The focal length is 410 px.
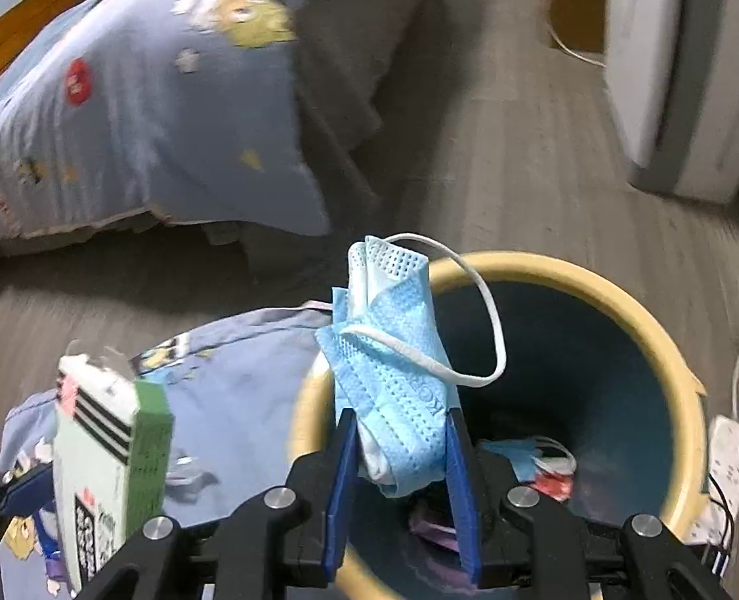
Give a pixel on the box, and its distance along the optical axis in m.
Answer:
(109, 454), 0.115 m

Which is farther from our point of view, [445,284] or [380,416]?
[445,284]

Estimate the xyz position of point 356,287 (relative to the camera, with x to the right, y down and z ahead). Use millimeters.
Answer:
(-4, -4, 135)

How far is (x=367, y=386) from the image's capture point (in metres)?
0.117

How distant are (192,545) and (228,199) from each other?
465 millimetres

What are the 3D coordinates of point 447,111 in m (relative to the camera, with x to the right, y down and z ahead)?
(0.172, -0.438, 0.850)

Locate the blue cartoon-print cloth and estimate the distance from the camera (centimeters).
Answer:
[237, 395], 30.0 centimeters

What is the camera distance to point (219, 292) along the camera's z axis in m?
0.711

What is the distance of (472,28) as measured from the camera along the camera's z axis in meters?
1.138

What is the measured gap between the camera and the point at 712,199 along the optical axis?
537mm

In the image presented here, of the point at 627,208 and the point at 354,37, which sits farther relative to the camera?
the point at 354,37

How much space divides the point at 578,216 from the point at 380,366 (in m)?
0.616

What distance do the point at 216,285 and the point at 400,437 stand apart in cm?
68.6

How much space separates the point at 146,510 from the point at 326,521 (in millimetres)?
90

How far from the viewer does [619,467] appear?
26.5cm

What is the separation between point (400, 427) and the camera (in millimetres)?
109

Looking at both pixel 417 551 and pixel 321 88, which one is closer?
pixel 417 551

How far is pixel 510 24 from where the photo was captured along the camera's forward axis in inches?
43.90

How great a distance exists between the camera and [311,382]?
0.850ft
